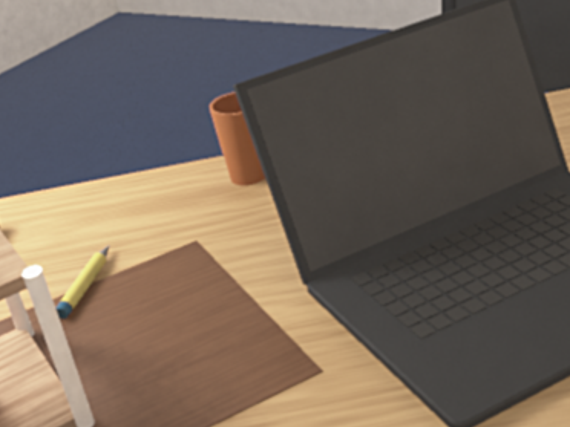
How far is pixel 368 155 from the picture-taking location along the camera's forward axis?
82.3 cm

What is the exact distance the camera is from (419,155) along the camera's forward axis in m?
0.84

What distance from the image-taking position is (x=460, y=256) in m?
0.80

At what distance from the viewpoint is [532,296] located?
741mm

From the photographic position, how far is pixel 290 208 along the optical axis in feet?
2.59

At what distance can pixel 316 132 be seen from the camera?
801mm

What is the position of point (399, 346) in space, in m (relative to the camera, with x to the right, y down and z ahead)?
(0.099, 0.117, 0.702)

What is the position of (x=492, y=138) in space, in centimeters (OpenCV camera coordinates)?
(22.3, -8.1, 88.0)

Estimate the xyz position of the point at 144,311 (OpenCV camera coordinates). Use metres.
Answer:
(-0.144, 0.101, 0.801)

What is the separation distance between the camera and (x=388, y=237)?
83.0 centimetres

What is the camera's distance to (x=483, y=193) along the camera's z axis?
874mm

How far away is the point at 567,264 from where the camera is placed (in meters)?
0.77
